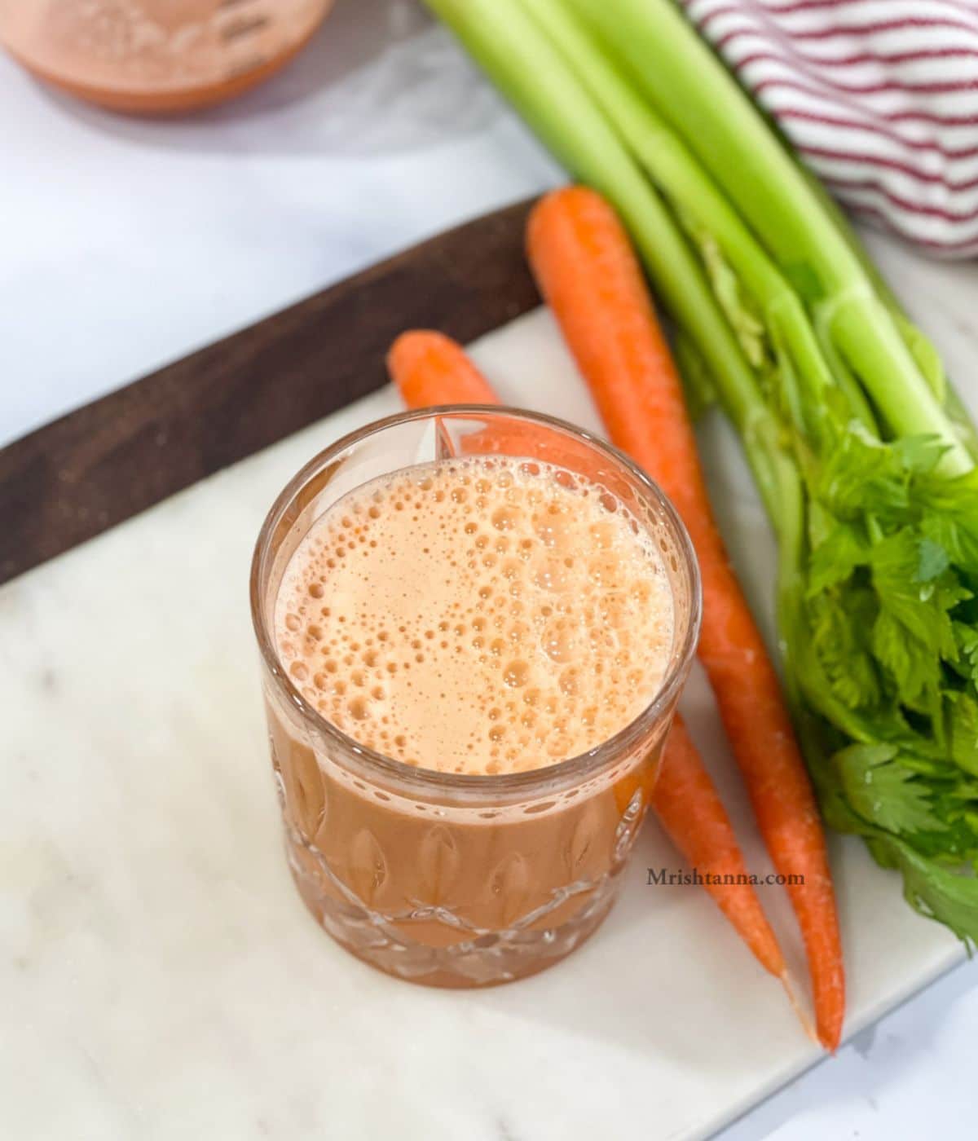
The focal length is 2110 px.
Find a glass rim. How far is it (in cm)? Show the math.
Pixel: (478, 781)
Edges: (253, 558), (684, 681)
Size in the image = sqrt((684 - 253)^2 + (681 - 558)^2) = 448 px
True size: about 8.0 cm
Distance from the camera = focal length * true size / size in the image = 2110 * 8.0 / 448 = 37.7 cm
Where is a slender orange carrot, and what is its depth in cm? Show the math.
Pixel: (664, 447)
Edges: (569, 187), (835, 1043)
Size in the image = sqrt((835 - 569)^2 + (1043 - 187)^2) = 896 px
True size: about 21.3 cm
Distance from the camera = focal length * true size / size in the image = 2110 * 21.3 / 896 = 50.2 cm
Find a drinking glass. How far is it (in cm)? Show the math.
Pixel: (452, 826)
Edges: (452, 986), (470, 407)
Size in the image = sqrt((470 - 452)^2 + (986 - 407)^2) = 579 px
True size: about 11.1 cm
Distance from the camera = focal length * true size / size in the image = 2110 * 11.1 / 579 = 40.5 cm
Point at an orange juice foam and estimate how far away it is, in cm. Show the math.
Pixel: (477, 614)
Edges: (275, 614), (672, 618)
Size in the image = sqrt((672 - 275)^2 + (618 - 614)^2) = 397 px
True size: about 7.6 cm
Distance from the camera = focal length * true size / size in the image = 2110 * 7.6 / 397 = 40.4 cm
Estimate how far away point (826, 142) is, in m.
0.536
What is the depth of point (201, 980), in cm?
43.0
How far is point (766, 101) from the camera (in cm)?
54.0
